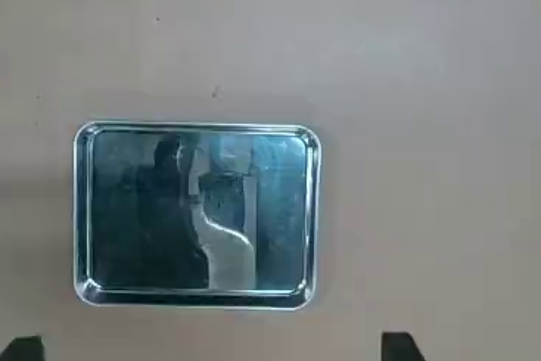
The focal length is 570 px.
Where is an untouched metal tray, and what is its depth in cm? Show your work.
Pixel: (196, 212)
Edge pixels: (74, 212), (316, 218)
Apparent size = sqrt((316 - 74)^2 + (218 - 212)^2) = 242 px
Actual size: about 26.5 cm
Distance from the camera = focal length * actual size / apparent size = 570 * 26.5 / 242 = 62.4 cm
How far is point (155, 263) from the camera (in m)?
0.632
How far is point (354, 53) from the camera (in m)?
0.622
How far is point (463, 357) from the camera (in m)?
0.649
